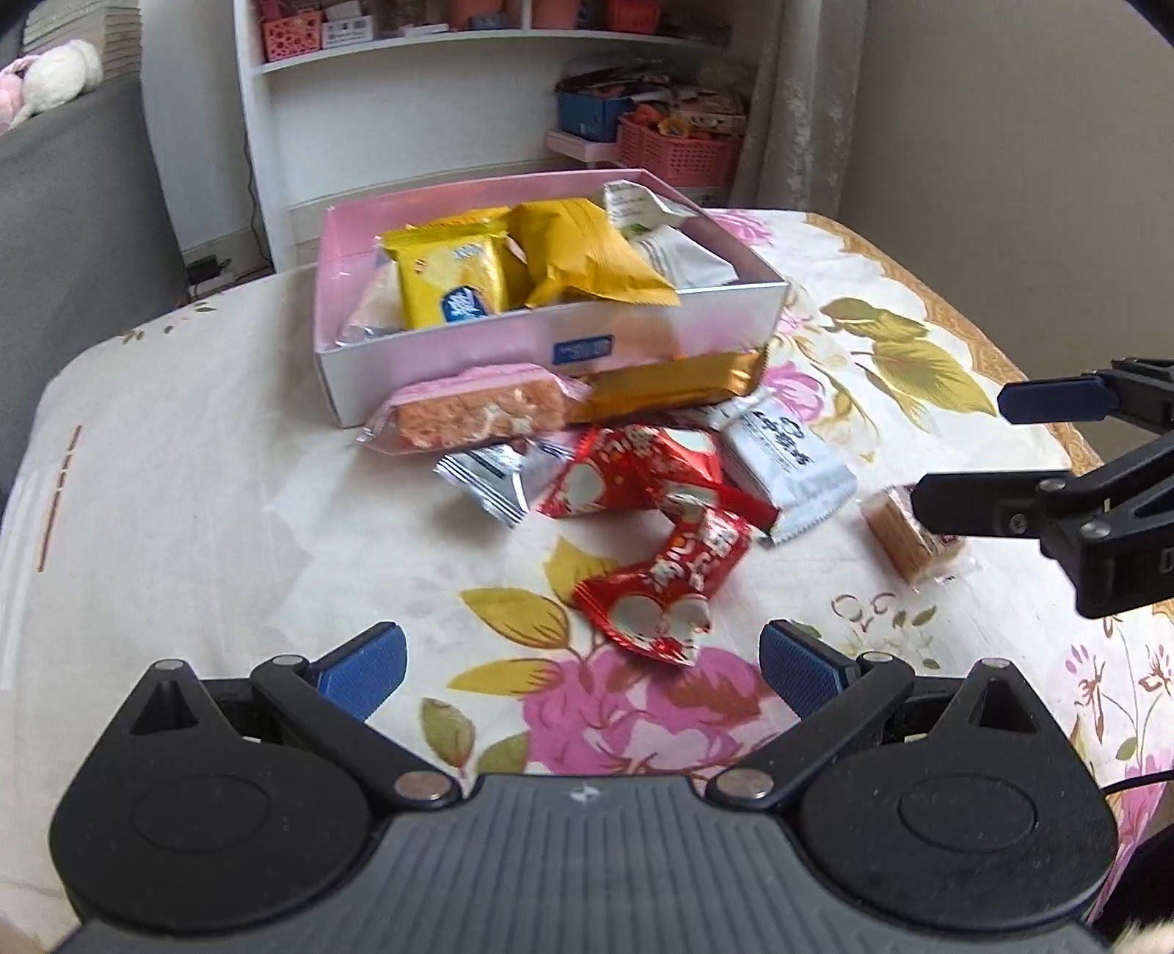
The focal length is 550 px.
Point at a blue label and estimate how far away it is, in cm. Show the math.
Pixel: (585, 349)
Endpoints: (553, 354), (613, 345)
Span in the image = sqrt((613 - 553)^2 + (354 - 345)^2) = 61 px
Actual span ≈ 3.1 cm
Depth = focal length * actual span / span in the image = 550 * 3.1 / 61 = 28.0 cm
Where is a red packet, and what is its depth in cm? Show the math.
Pixel: (650, 607)
Endpoints: (625, 648), (692, 502)
Span in the image = sqrt((692 - 625)^2 + (648 - 502)^2) = 161 px
Actual span ≈ 5.7 cm
Depth = focal length * actual span / span in the image = 550 * 5.7 / 161 = 19.5 cm
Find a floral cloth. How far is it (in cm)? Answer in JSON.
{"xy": [193, 511], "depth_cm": 21.0}
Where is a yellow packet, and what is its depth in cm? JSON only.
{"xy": [569, 240], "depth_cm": 24.7}
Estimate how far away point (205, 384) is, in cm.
26.2
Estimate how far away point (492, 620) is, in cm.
19.5
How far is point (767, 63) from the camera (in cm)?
65.7
